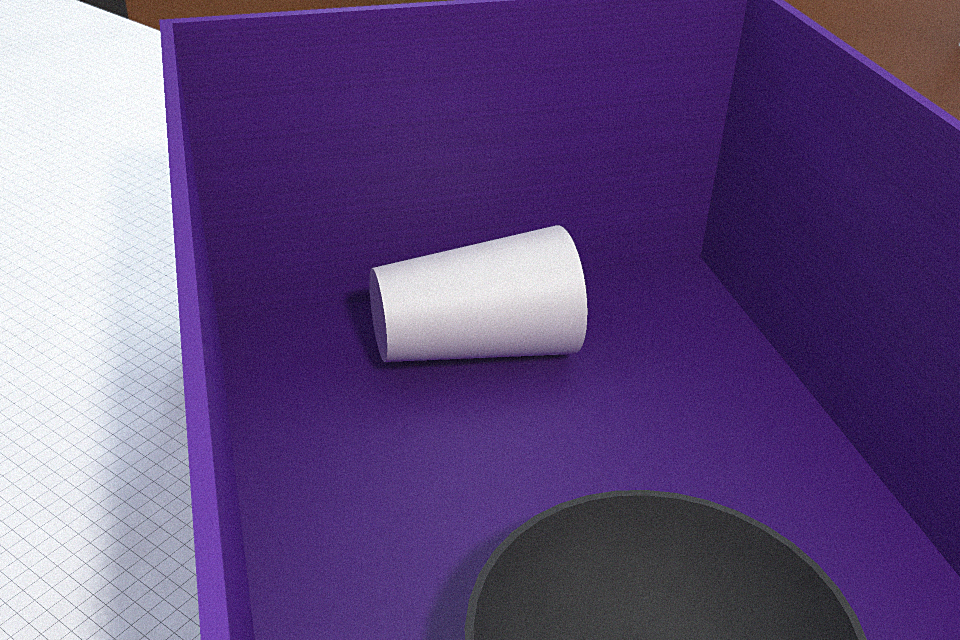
1. Check if the cup at column 483, row 300 is closer to camera than the spot at column 892, row 93.
no
2. Not the pixel distance, the real one: how far is the spot at column 771, row 353 from the cup at column 483, row 300?
6.6 inches
3. Length of the straight line joining the spot at column 479, row 53 and the spot at column 835, row 561?
11.4 inches
